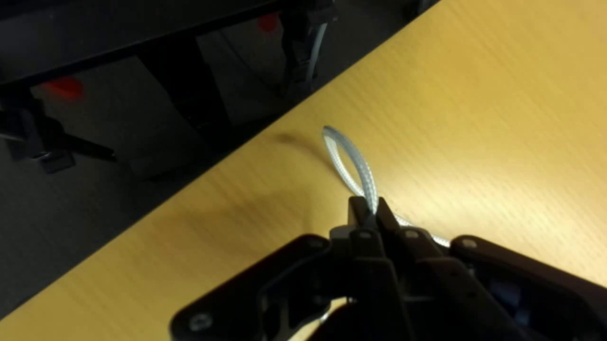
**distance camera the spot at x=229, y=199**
9.1 in

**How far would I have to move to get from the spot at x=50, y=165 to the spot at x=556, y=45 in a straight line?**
16.1 in

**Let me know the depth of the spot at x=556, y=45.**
10.4 in

